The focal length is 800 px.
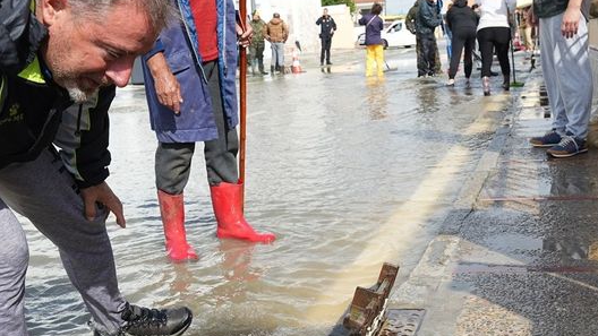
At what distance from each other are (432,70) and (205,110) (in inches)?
545

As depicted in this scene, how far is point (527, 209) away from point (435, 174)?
1.56 meters

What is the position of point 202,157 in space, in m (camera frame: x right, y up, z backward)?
(-0.94, 0.10, -7.86)

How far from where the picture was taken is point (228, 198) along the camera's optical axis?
14.4 ft

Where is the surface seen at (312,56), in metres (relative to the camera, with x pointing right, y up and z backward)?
(0.65, 5.51, -39.26)

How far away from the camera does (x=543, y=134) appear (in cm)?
712

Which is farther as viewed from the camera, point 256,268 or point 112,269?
point 256,268

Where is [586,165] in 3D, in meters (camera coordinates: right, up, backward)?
(2.04, 0.02, -5.59)

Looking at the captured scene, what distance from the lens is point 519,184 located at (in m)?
5.12

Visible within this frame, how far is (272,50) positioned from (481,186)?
18241 mm

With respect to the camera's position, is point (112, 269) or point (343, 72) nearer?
point (112, 269)

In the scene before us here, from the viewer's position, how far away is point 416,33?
1705cm

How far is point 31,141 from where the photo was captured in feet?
7.77

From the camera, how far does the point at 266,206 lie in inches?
211

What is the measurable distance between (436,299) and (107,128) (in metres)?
1.43

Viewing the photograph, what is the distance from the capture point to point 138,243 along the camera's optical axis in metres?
4.65

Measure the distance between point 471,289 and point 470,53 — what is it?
11.6 m

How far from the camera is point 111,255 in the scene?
9.99 ft

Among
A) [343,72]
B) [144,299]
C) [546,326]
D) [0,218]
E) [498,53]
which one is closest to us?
[0,218]

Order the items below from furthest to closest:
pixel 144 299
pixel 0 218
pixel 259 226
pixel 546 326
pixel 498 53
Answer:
pixel 498 53
pixel 259 226
pixel 144 299
pixel 546 326
pixel 0 218

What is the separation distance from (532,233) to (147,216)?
8.49 ft

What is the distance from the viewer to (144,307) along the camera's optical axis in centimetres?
338
